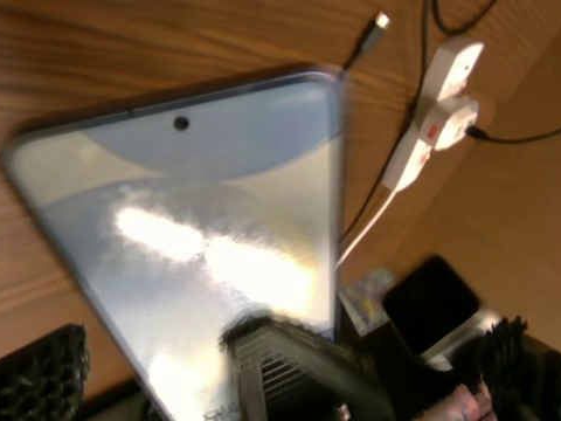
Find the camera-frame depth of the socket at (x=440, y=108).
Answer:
~0.41 m.
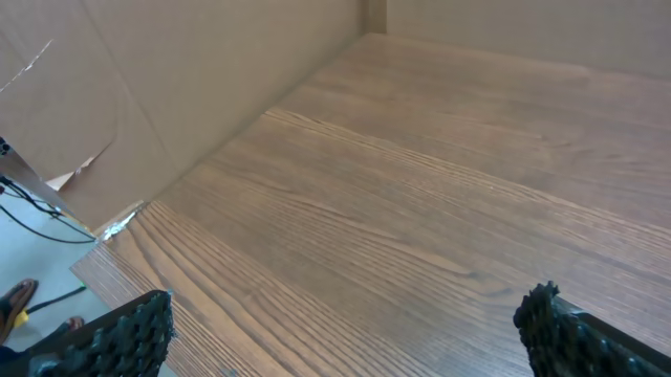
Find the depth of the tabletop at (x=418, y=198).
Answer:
~0.48 m.
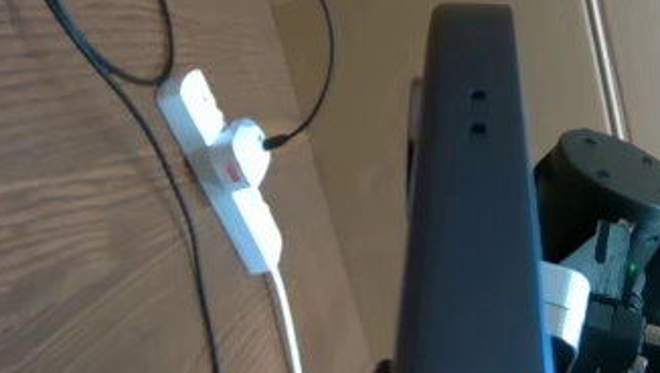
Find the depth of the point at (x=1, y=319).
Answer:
~0.37 m.
